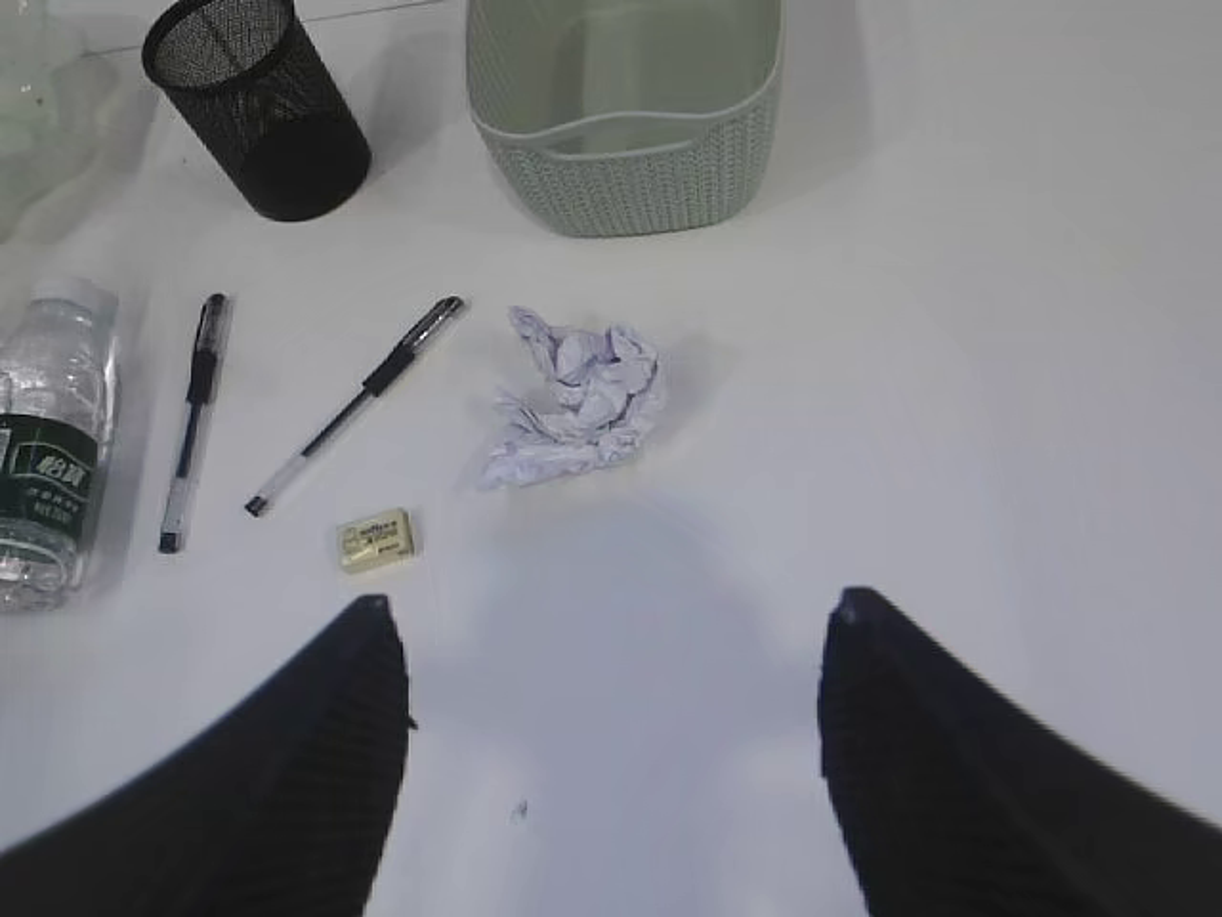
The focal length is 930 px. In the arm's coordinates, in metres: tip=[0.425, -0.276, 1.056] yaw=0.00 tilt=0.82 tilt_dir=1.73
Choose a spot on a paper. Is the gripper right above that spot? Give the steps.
Paper: pixel (585, 402)
Spot straight below the gripper: (716, 736)
Offset right in the image: about -0.051 m
Offset up in the image: about 0.147 m
Image right, in the arm's axes = (cos(yaw), sin(yaw)) = (cos(0.00), sin(0.00)) = (1.000, 0.000)
Image up, in the arm's axes = (-sin(yaw), cos(yaw)) = (0.000, 1.000)
Move = offset right * image right + offset up * image up = -0.051 * (1.000, 0.000) + 0.147 * (0.000, 1.000) = (-0.051, 0.147) m
Goal = tip + move = (0.425, -0.276) + (-0.051, 0.147) = (0.374, -0.129) m
Distance to move = sqrt((-0.051)^2 + 0.147^2) = 0.156 m
Lined up (within 0.02 m)? 0.156 >= 0.02, so no
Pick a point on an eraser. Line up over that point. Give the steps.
Eraser: pixel (375, 539)
Spot straight below the gripper: (716, 736)
Offset right in the image: about -0.152 m
Offset up in the image: about 0.090 m
Image right, in the arm's axes = (cos(yaw), sin(yaw)) = (cos(0.00), sin(0.00)) = (1.000, 0.000)
Image up, in the arm's axes = (-sin(yaw), cos(yaw)) = (0.000, 1.000)
Move = offset right * image right + offset up * image up = -0.152 * (1.000, 0.000) + 0.090 * (0.000, 1.000) = (-0.152, 0.090) m
Goal = tip + move = (0.425, -0.276) + (-0.152, 0.090) = (0.273, -0.186) m
Distance to move = sqrt((-0.152)^2 + 0.090^2) = 0.177 m
Lined up before the move (within 0.02 m)? 0.177 >= 0.02, so no
